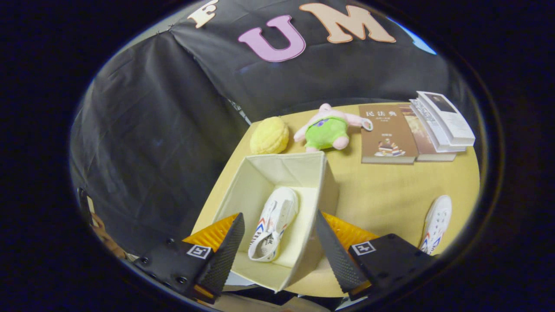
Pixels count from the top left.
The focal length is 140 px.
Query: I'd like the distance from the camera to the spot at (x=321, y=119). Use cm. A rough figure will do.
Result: It's roughly 39 cm from the lens.
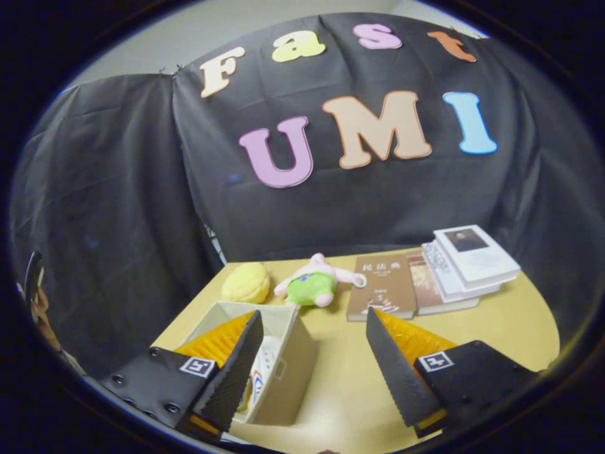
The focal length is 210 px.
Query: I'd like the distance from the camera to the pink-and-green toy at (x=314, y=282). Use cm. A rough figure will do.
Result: It's roughly 51 cm from the lens.
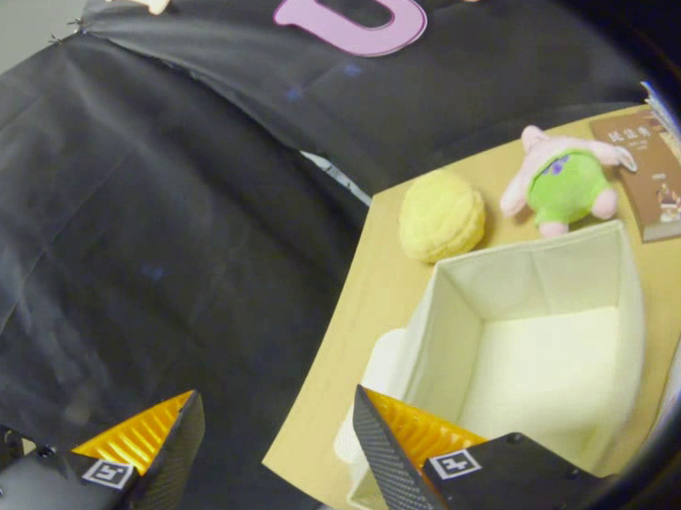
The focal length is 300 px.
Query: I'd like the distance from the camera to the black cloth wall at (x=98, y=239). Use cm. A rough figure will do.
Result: It's roughly 48 cm from the lens.
